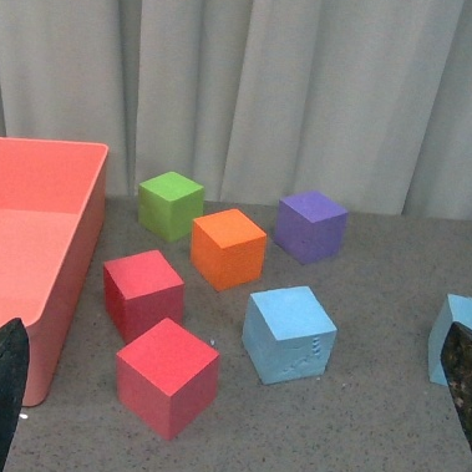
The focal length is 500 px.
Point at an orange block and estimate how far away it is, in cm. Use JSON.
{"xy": [228, 245], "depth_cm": 52.6}
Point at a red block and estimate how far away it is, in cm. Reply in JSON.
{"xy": [167, 370], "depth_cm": 38.0}
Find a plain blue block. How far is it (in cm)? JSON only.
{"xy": [289, 330], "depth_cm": 42.3}
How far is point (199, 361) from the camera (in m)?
0.390
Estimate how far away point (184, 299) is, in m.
0.543
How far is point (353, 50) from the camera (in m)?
0.604
